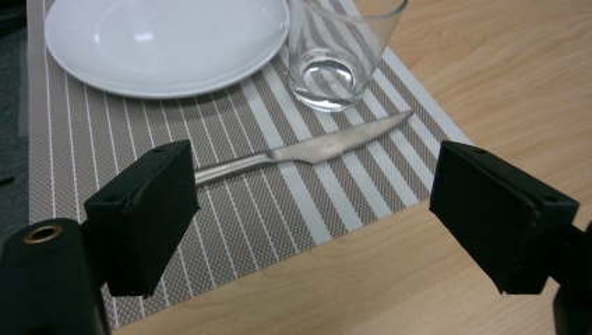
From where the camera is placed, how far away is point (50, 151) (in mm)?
205

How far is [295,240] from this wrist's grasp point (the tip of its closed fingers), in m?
0.094

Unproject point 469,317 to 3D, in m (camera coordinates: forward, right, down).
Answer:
(0.173, 0.100, 0.086)

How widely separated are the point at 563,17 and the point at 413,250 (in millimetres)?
364

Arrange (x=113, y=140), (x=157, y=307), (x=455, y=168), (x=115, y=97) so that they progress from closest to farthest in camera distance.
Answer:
(x=455, y=168), (x=157, y=307), (x=113, y=140), (x=115, y=97)

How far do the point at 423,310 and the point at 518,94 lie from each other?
0.224 metres

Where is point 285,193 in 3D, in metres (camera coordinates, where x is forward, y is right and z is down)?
(0.204, -0.007, 0.017)

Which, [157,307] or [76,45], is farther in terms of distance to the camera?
[76,45]

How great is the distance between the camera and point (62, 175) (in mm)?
197

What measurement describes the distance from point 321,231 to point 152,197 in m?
0.132

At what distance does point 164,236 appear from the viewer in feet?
0.267

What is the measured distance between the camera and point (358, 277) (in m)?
0.180

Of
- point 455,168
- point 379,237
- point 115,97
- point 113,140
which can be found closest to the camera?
point 455,168

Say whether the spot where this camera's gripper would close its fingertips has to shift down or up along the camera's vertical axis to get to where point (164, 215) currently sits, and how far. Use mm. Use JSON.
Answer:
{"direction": "down", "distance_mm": 18}

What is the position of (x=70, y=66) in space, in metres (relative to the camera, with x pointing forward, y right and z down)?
(0.227, -0.171, -0.077)

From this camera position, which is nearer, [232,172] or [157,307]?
[157,307]

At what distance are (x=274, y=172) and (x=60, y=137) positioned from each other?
152 millimetres

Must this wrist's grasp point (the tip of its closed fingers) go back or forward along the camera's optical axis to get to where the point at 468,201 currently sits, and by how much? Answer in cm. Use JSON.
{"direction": "back", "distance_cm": 2.1}

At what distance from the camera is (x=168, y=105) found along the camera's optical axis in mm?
234

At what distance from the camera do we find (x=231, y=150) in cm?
21.8

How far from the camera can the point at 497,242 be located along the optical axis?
77 mm

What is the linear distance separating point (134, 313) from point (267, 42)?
223 millimetres

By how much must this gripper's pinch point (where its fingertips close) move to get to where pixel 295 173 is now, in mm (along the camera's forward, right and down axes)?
(104, -5, 9)

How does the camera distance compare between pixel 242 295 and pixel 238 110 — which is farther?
pixel 238 110

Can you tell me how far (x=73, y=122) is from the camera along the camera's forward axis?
219 mm

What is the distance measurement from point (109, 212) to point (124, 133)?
6.96 inches

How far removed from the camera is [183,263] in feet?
0.574
